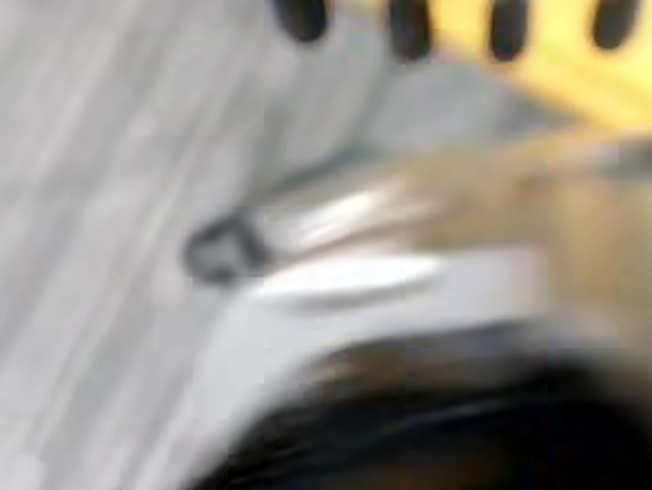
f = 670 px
The z-distance from the camera to pixel (344, 473) is 13.8 cm.
The distance separating pixel (424, 473) and pixel (511, 187) is roughly 10.8 cm.
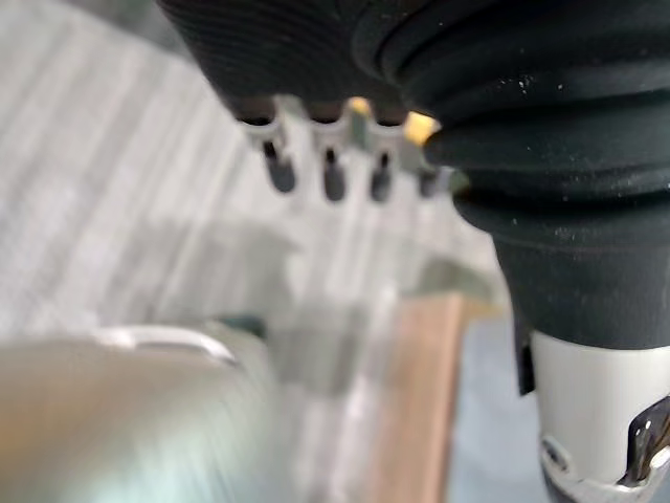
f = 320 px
The z-distance from the camera to pixel (152, 100) is 53.1 cm.
The distance separating pixel (388, 327) and pixel (474, 467) is roughly 29.0 cm.
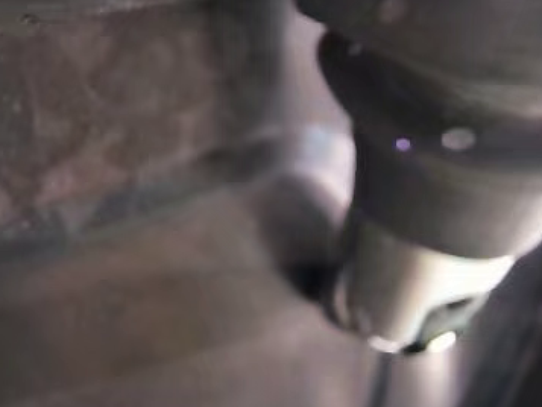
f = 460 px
The z-distance from the camera to pixel (495, 252) is 6.9 cm.
The distance separating pixel (390, 401) and pixel (403, 328) is roughly 6.0 cm.
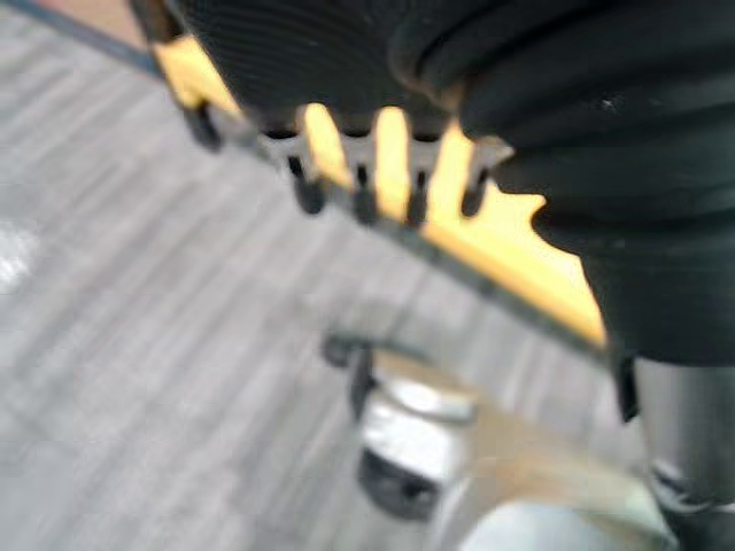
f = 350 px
The z-distance from the camera to pixel (245, 350) is 54.1 cm.
The distance separating pixel (245, 350) and pixel (283, 476) is roughly 19.2 cm.
